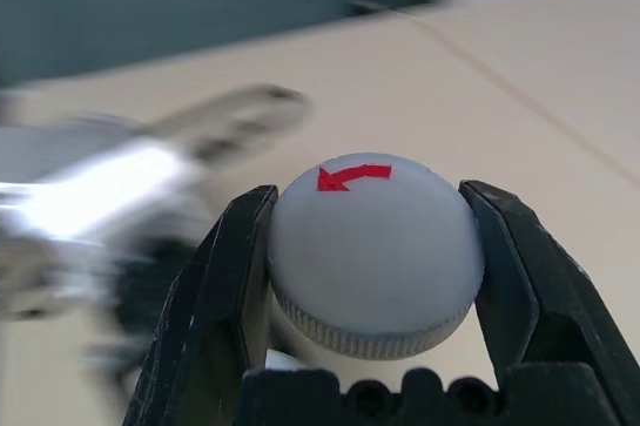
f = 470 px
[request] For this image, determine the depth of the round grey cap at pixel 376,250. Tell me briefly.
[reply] About 0.106 m from the camera.
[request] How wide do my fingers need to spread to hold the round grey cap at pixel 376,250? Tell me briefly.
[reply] About 0.048 m, judging by the image.
